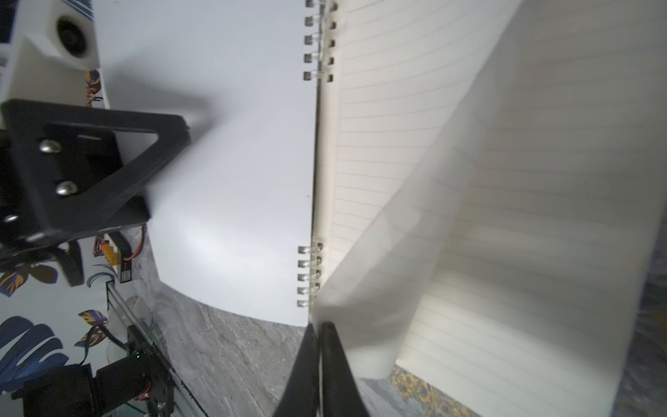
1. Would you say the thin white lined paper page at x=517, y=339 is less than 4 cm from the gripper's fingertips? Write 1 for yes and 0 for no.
0
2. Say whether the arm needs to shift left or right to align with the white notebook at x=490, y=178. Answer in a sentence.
To center on the white notebook at x=490, y=178, the arm must translate right.
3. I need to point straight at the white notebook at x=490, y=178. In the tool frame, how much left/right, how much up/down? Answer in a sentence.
In the gripper's frame, pointing the fingers straight at the white notebook at x=490, y=178 calls for a shift of 0.08 m to the right and 0.05 m up.
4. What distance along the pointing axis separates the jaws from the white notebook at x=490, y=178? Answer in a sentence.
The forward offset of the white notebook at x=490, y=178 from the gripper's fingertips along the gripper's pointing direction is 0.04 m.
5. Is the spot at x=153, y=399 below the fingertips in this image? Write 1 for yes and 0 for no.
1.
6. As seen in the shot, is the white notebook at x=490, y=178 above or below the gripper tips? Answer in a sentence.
In the shot, the white notebook at x=490, y=178 is above the gripper tips.
